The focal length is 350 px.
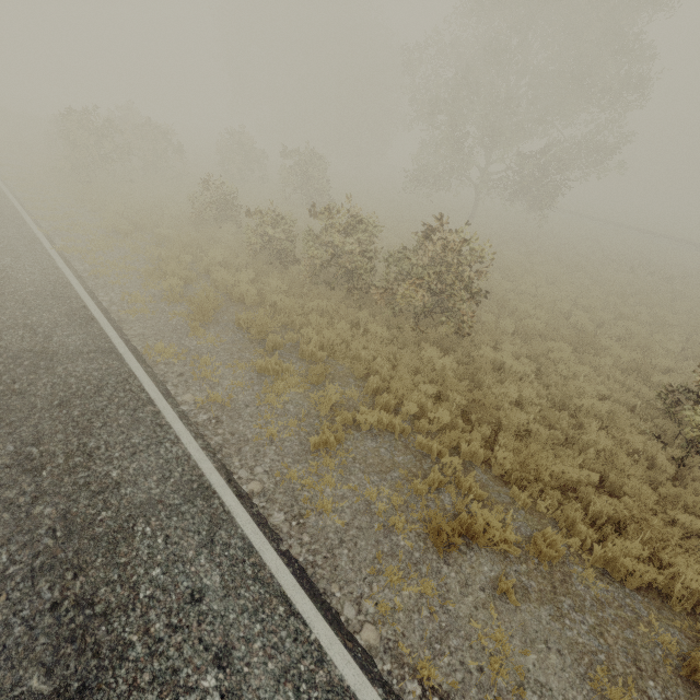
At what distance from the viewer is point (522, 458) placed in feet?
19.9

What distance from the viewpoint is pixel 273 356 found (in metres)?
7.36

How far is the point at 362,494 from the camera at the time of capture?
5312 mm

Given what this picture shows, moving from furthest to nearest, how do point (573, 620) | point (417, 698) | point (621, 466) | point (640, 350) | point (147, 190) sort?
point (147, 190)
point (640, 350)
point (621, 466)
point (573, 620)
point (417, 698)

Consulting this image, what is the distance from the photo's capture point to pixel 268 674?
3.30 meters

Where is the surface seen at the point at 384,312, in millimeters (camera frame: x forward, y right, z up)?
(10383, 1022, 1119)

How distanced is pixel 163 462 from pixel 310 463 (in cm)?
215

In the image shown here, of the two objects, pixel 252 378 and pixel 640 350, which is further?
pixel 640 350

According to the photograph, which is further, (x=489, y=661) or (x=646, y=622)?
(x=646, y=622)

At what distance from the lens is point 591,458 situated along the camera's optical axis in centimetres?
657

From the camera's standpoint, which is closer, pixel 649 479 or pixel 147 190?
pixel 649 479

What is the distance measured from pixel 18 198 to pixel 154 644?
747 inches

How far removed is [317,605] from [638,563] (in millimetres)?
4439

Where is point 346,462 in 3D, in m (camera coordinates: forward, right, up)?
(5.72, -0.06, -1.83)

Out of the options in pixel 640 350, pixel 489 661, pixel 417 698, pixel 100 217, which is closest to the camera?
pixel 417 698

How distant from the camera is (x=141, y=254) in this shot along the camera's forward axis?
1186cm

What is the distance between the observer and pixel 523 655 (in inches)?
154

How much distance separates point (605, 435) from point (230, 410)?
23.5ft

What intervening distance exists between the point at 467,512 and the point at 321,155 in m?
19.9

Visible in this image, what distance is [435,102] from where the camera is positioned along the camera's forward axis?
820 inches

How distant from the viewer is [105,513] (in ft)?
14.1

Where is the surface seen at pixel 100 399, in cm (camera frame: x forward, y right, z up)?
(585, -418, -83)
